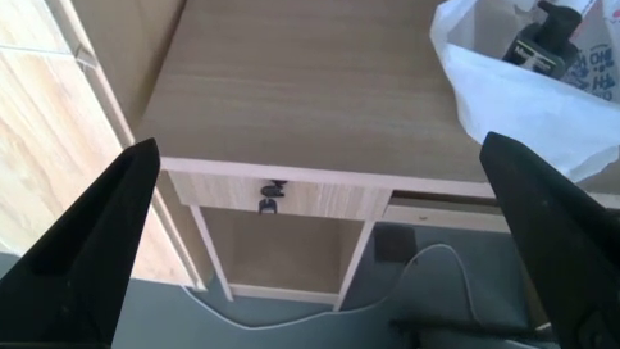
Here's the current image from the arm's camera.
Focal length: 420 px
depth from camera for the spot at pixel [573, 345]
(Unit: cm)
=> It's about 9.5cm away.
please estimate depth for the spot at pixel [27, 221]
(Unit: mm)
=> About 816mm from the camera.
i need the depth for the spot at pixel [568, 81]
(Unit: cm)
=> 58.9cm or so.
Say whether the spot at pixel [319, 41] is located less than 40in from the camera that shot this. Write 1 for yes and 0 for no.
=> 1
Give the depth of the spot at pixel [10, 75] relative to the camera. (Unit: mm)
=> Close to 450mm.
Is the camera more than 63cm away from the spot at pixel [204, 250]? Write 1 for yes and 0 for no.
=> 1
